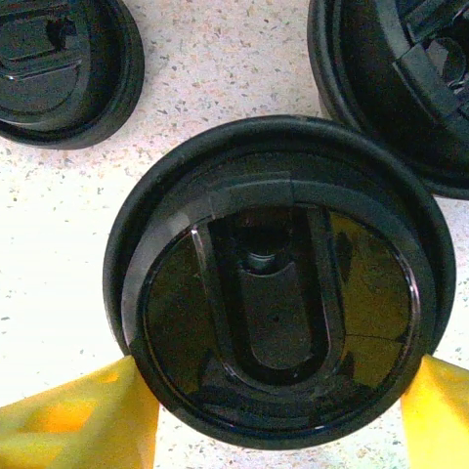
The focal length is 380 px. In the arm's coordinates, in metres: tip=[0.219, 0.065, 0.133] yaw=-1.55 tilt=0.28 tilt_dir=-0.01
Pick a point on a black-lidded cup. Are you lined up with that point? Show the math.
Black-lidded cup: pixel (279, 283)
Going straight down, the gripper lands at: (281, 380)
Offset right in the image ≈ 0.000 m
Offset up in the image ≈ 0.027 m
Image right, in the arm's axes = (cos(yaw), sin(yaw)) = (cos(-1.55), sin(-1.55)) = (0.021, -1.000)
Image up, in the arm's axes = (-sin(yaw), cos(yaw)) = (1.000, 0.021)
Move = offset right × image right + offset up × image up = 0.000 × (0.021, -1.000) + 0.027 × (1.000, 0.021) = (0.027, 0.001) m
Goal = tip + move = (0.219, 0.065) + (0.027, 0.001) = (0.246, 0.066) m
Distance to move = √(0.027² + 0.001²) = 0.027 m
Lined up (within 0.02 m)? 0.027 ≥ 0.02, so no
